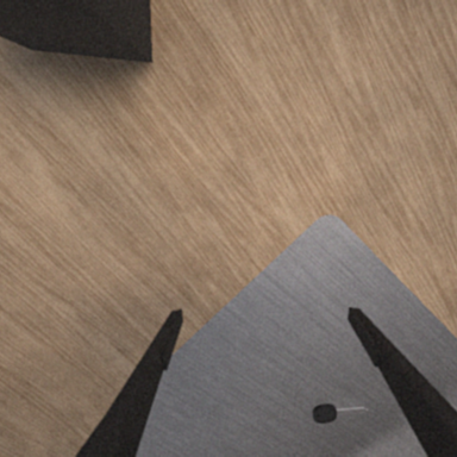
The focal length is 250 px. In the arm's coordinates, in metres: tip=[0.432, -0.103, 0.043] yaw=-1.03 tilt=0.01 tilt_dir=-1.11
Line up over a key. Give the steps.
Key: at (331, 412)
Going straight down, the gripper lands at: (257, 258)
Error right in the picture ≈ 0.081 m
Error up in the picture ≈ -0.178 m
Picture right, in the arm's axes = (cos(yaw), sin(yaw)) = (cos(-1.03), sin(-1.03)) = (0.515, -0.857)
Picture up, in the arm's axes = (-sin(yaw), cos(yaw)) = (0.857, 0.515)
Move = error right × picture right + error up × picture up = 0.081 × (0.515, -0.857) + (-0.178) × (0.857, 0.515) = (-0.111, -0.161) m
Goal = tip + move = (0.432, -0.103) + (-0.111, -0.161) = (0.321, -0.264) m
Distance to move = √((-0.111)² + (-0.161)²) = 0.196 m
Lined up to begin with (within 0.02 m)? 0.196 ≥ 0.02, so no
